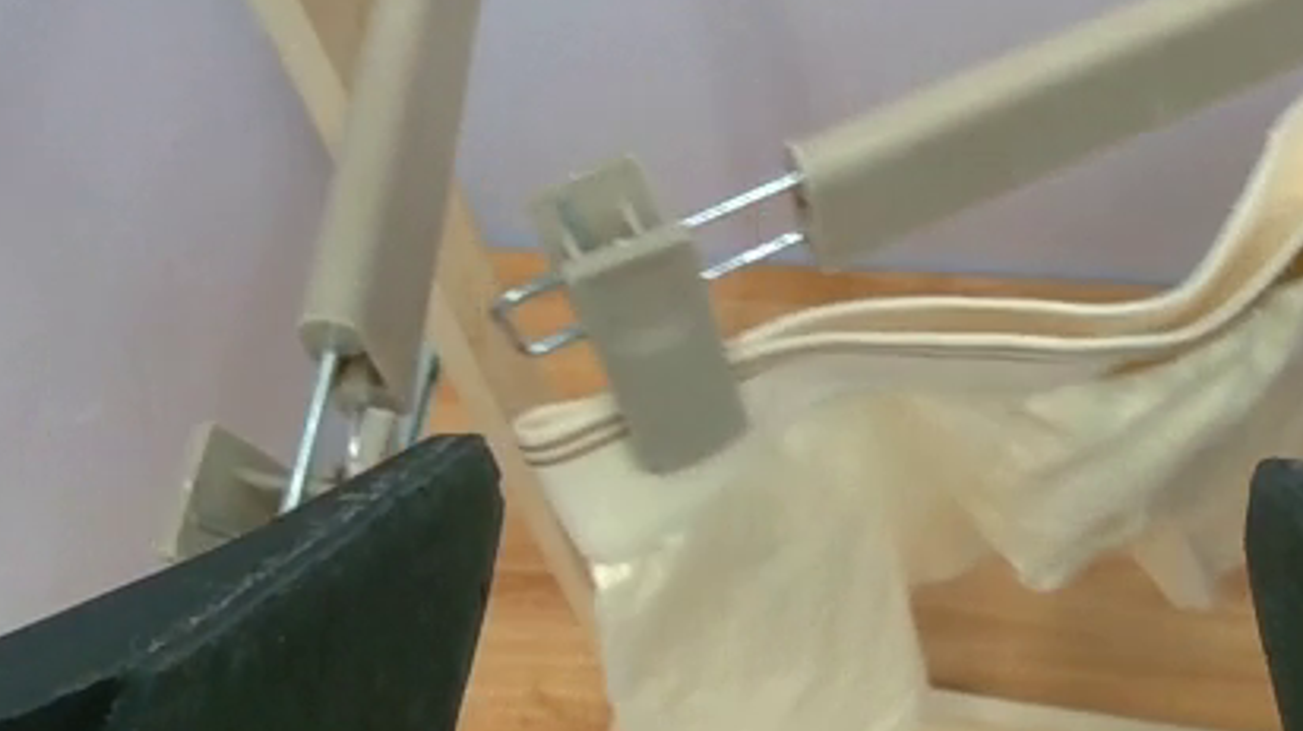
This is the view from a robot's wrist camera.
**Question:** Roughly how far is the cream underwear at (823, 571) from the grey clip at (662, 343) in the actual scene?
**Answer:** About 0.102 metres.

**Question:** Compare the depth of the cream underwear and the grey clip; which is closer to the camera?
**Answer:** The grey clip.

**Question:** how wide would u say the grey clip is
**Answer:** About 0.021 metres.

